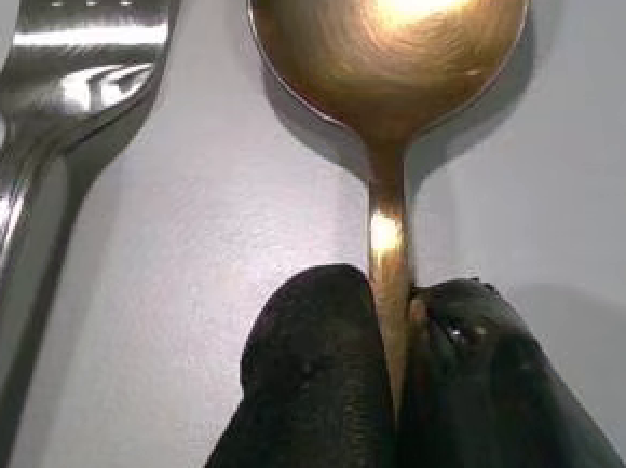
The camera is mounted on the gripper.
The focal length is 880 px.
Distance between the point at (91, 121) and the silver fork at (39, 160) please
Answer in m. Return JSON. Answer: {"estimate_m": 0.009}
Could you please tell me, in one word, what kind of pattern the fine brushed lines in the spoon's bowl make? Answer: Circular
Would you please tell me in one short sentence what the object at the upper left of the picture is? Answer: It is a shiny silver fork.
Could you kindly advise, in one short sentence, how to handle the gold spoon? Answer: Please hold it gently but firmly by its slim handle, taking care not to scratch the finish.
the depth at the silver fork at (39, 160) (m)? Return JSON. Answer: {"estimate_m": 0.120}
